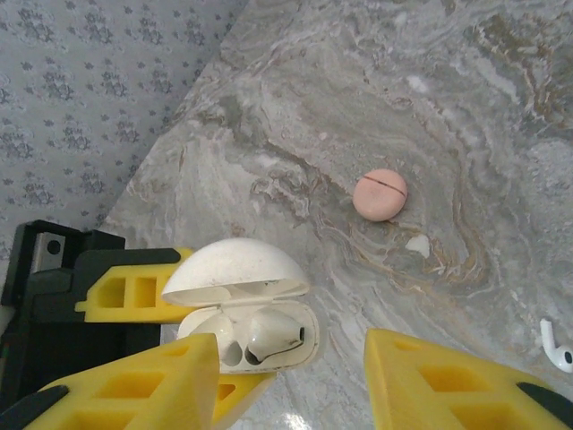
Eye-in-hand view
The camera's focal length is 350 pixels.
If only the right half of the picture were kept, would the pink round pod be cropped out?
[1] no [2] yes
1

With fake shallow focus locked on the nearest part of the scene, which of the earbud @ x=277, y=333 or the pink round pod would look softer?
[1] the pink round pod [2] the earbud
1

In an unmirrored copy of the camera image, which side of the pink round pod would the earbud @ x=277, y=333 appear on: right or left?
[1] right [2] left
2

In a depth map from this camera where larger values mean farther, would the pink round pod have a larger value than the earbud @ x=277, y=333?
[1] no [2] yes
2

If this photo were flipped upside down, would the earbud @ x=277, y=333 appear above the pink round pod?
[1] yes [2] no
1

